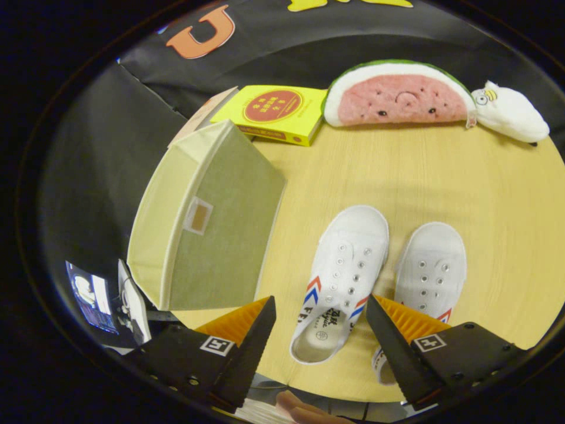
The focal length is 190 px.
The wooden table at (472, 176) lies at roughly 18.1 centimeters from the camera.
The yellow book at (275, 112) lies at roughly 35.2 centimeters from the camera.
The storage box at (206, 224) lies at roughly 21.1 centimeters from the camera.
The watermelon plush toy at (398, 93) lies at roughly 19.4 centimeters from the camera.
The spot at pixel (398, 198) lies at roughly 23.6 centimeters from the camera.
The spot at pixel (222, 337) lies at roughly 8.0 centimeters from the camera.
